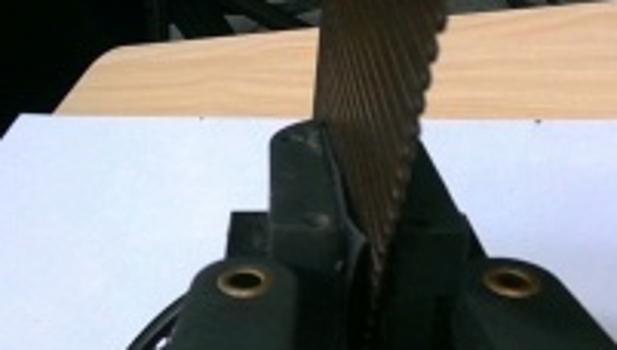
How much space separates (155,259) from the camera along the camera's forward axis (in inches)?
13.27

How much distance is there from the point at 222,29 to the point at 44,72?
0.424 metres

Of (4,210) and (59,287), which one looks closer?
(59,287)

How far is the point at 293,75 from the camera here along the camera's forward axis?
42.2cm

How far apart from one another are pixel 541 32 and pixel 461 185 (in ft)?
0.387

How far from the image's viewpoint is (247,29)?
5.442 feet

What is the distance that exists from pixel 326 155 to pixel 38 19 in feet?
4.442

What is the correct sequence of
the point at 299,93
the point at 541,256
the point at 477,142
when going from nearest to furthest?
the point at 541,256, the point at 477,142, the point at 299,93

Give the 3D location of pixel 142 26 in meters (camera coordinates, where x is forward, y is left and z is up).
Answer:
(1.525, 0.386, 0.348)

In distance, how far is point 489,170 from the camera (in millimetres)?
278

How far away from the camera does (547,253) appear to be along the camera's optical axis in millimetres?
243

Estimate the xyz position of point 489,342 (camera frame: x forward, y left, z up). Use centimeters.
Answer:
(6.4, -1.7, -1.6)

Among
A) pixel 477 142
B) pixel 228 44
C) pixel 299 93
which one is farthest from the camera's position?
pixel 228 44

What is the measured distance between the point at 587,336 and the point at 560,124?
8.99 inches

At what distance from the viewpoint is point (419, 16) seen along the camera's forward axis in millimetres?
63

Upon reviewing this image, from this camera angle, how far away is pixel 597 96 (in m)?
0.304

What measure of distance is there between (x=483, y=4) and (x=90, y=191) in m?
1.150

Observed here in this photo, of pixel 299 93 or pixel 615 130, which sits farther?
pixel 299 93

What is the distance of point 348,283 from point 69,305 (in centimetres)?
29.8

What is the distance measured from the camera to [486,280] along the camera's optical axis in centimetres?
7.5

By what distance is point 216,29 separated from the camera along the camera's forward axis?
5.046 ft

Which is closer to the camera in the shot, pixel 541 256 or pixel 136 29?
pixel 541 256

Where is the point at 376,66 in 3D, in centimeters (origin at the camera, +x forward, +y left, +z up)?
(7.7, -0.8, 1.3)
